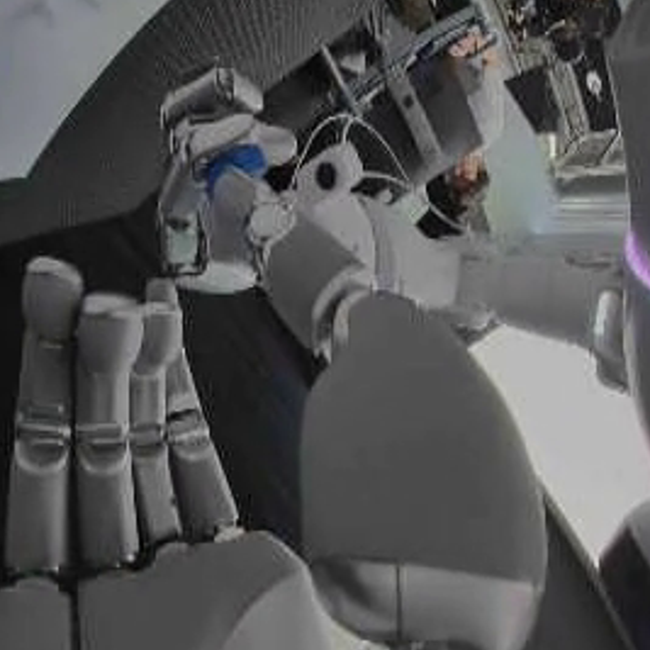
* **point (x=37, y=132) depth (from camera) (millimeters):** 190
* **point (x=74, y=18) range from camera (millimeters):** 137
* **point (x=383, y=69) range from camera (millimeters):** 1087
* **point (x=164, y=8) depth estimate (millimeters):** 207
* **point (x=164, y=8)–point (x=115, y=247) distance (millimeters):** 1233
